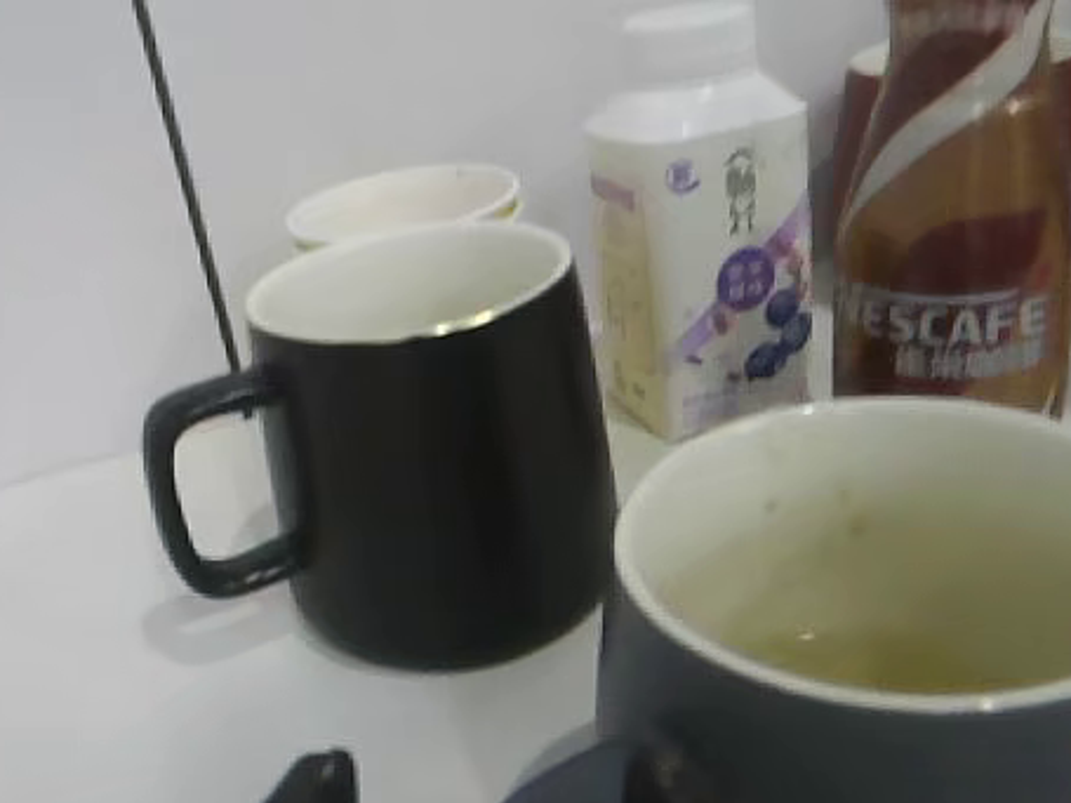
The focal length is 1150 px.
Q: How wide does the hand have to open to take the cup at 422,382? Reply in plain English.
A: It's about 10.8 cm across.
